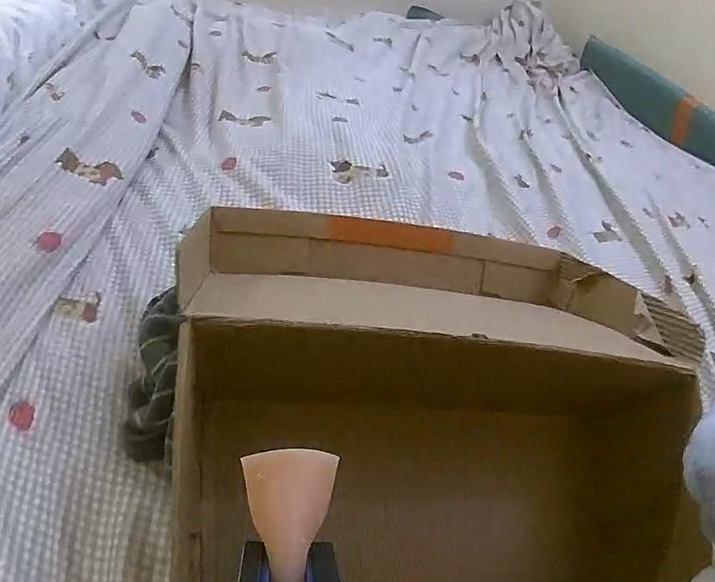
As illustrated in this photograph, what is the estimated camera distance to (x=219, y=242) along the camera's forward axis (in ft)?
1.224

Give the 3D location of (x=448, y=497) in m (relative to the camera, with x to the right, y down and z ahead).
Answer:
(0.058, 0.122, 0.295)

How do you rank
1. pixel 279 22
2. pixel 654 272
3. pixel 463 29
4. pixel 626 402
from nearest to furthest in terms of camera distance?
pixel 626 402
pixel 654 272
pixel 279 22
pixel 463 29

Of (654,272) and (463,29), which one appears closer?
(654,272)

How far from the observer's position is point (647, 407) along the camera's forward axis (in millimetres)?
299

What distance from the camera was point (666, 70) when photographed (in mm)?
1282

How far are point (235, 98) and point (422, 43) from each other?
71.4 centimetres

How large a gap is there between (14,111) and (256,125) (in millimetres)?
334

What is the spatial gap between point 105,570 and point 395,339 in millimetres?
212

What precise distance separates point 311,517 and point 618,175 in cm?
95.5

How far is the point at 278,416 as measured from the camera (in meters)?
0.294

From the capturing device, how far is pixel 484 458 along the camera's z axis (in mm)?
313

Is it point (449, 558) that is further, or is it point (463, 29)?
point (463, 29)

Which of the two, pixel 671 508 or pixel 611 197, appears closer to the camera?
pixel 671 508

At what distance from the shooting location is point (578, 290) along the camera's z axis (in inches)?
16.00

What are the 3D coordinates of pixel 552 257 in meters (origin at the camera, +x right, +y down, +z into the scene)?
(0.168, -0.036, 0.429)

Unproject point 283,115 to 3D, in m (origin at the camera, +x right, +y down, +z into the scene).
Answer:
(-0.102, -0.268, 0.749)

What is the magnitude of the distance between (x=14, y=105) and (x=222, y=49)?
46.4 cm

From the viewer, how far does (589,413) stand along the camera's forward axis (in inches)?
13.20

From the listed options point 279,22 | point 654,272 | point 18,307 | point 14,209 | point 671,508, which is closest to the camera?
point 671,508

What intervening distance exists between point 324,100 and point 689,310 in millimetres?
624

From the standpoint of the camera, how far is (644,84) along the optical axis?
122.0 centimetres

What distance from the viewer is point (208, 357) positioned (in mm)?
229
